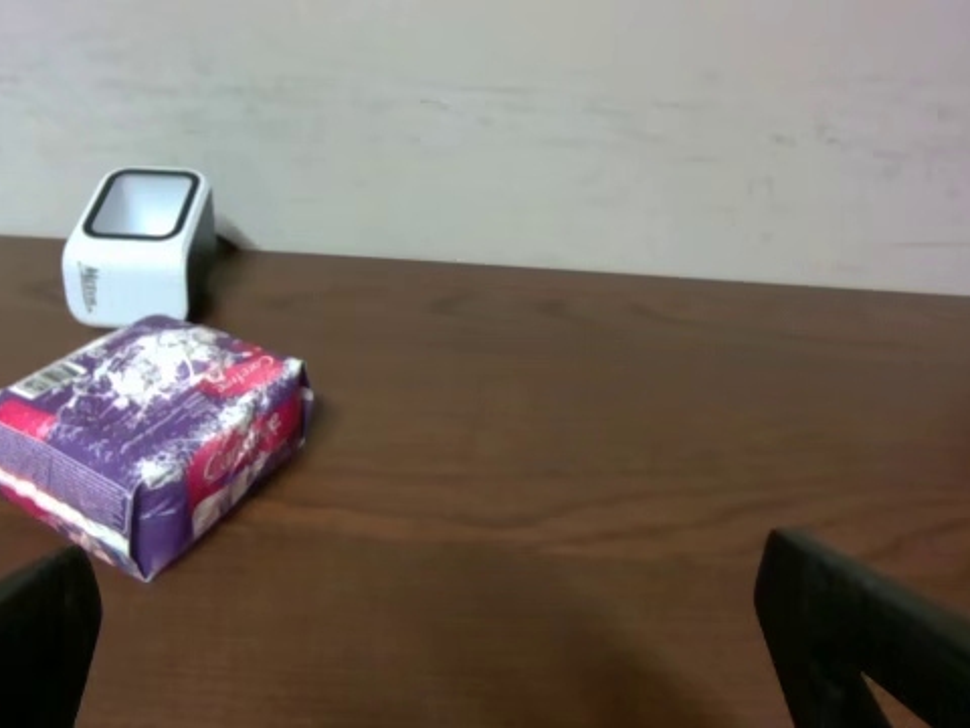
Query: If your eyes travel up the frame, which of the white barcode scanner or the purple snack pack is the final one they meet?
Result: the white barcode scanner
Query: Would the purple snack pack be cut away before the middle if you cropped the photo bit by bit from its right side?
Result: no
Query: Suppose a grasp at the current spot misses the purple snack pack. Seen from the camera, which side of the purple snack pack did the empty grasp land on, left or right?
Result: right
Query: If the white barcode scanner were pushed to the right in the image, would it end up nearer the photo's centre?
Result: yes
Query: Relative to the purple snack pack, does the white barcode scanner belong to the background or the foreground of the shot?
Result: the background
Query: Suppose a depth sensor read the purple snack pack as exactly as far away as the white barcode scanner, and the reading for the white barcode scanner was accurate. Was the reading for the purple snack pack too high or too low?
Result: too high
